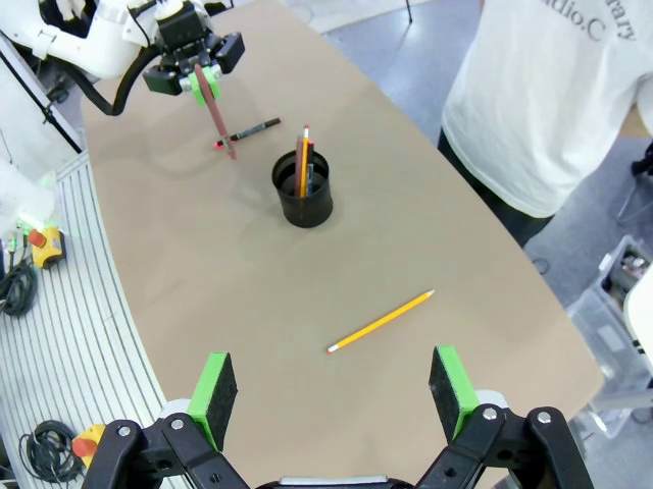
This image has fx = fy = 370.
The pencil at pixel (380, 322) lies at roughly 51.9 cm from the camera.
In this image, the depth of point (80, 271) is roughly 74.2 cm.
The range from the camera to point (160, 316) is 55.2 cm.
